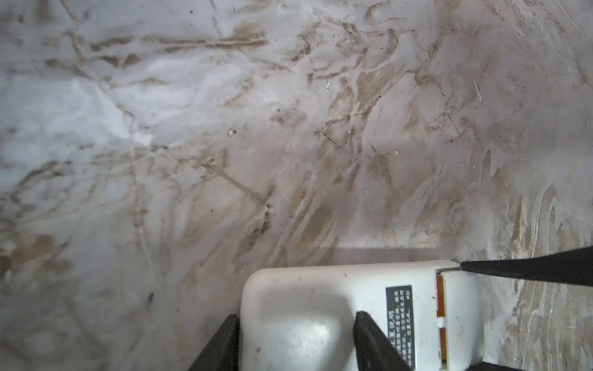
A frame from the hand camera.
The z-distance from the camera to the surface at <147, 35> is 105 millimeters.
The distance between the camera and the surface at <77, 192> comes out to 85 millimeters.
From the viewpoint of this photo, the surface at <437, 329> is 110 millimeters away.
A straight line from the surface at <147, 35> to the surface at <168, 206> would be 74 millimeters long.
